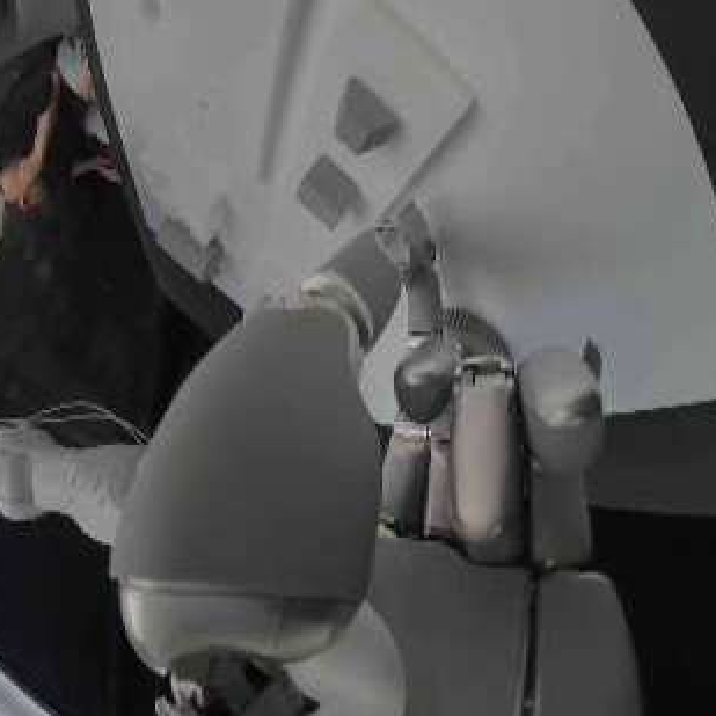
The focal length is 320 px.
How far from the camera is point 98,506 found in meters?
0.282

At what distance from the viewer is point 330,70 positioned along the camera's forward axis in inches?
3.84

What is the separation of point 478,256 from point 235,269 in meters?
0.242

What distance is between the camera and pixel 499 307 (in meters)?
0.150

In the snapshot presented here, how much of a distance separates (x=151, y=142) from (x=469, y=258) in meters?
0.242

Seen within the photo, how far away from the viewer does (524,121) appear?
0.085m

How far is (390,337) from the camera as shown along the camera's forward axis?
0.223 meters

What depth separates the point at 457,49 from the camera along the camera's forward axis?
0.080 m

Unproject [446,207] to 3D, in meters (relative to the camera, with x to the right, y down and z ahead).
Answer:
(0.038, -0.052, 0.127)

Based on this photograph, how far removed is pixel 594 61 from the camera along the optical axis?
0.060 m

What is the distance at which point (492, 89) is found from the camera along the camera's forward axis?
0.083 meters

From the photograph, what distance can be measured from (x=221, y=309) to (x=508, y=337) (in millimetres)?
445

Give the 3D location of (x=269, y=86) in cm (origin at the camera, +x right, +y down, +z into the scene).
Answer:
(-3.8, -9.4, 11.4)

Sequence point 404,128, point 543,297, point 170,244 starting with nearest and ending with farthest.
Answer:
point 404,128, point 543,297, point 170,244

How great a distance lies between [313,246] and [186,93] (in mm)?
108

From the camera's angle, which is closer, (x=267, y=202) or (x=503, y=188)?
(x=503, y=188)

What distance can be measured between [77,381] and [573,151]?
198.6 centimetres

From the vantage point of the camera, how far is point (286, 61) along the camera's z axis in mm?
105

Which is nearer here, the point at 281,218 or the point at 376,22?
the point at 376,22

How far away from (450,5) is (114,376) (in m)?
1.963

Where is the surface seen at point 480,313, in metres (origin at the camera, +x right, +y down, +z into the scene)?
(0.066, -0.019, 0.160)

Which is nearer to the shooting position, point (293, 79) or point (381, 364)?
point (293, 79)

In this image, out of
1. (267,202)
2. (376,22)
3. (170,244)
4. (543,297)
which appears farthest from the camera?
(170,244)
